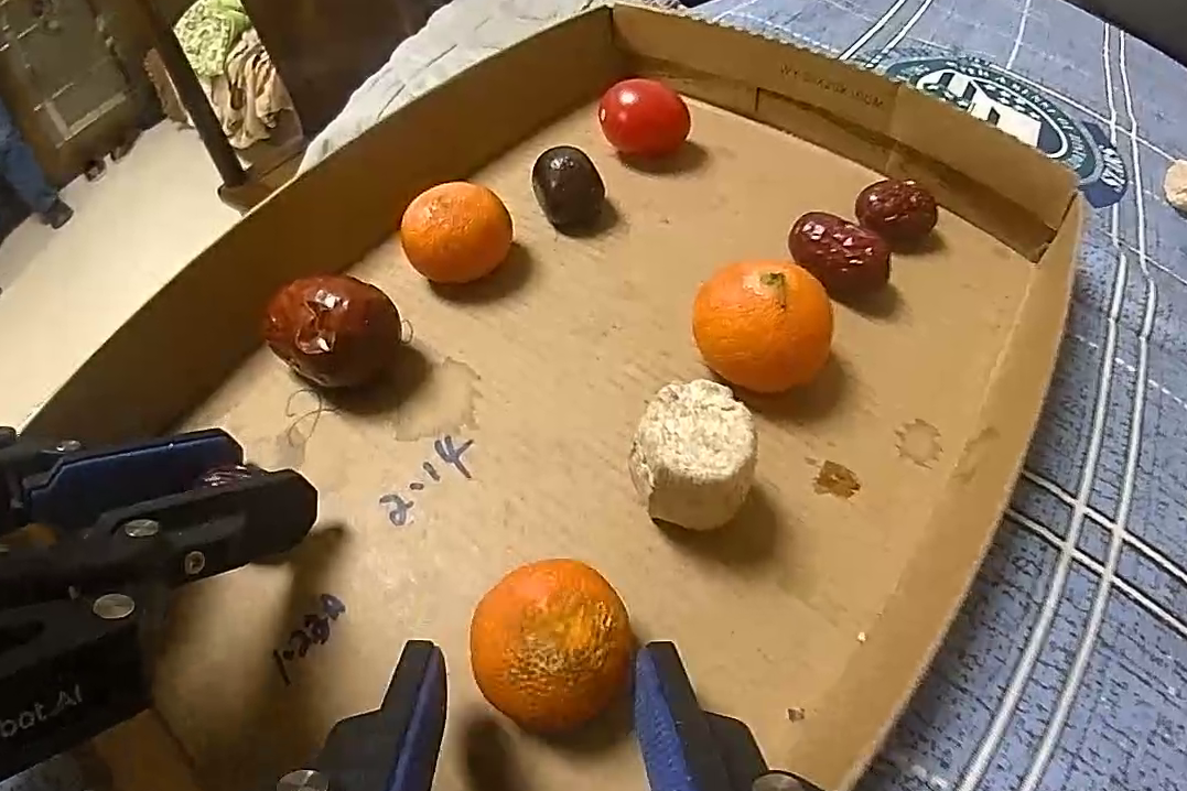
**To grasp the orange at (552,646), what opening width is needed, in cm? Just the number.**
3.0

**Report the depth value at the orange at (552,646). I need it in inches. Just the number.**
4.4

